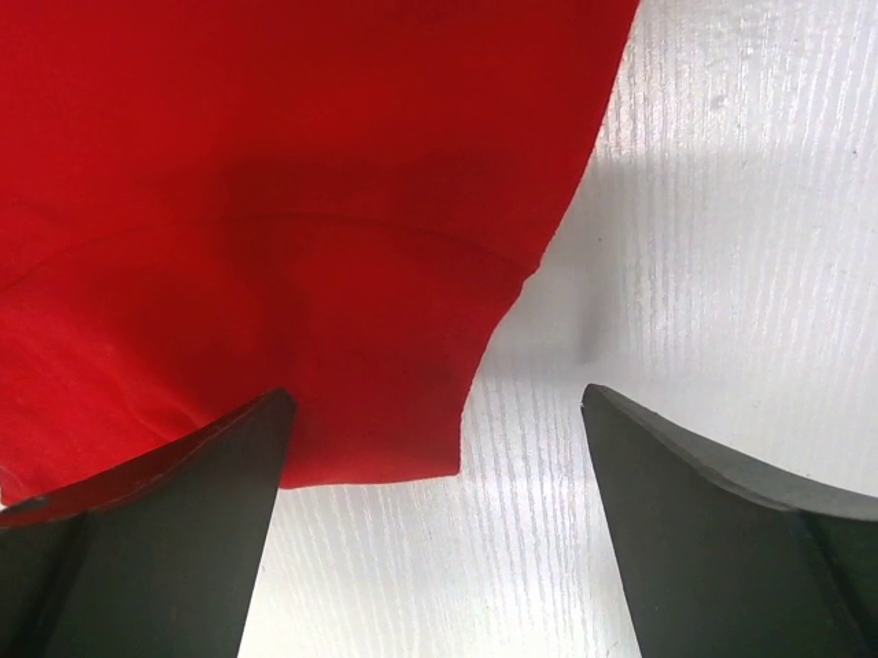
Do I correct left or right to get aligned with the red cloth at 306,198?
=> left
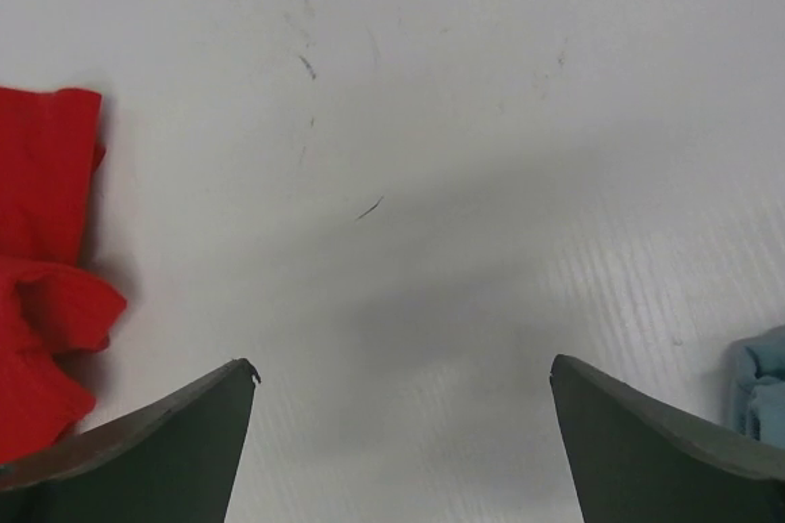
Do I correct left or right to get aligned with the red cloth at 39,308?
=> left
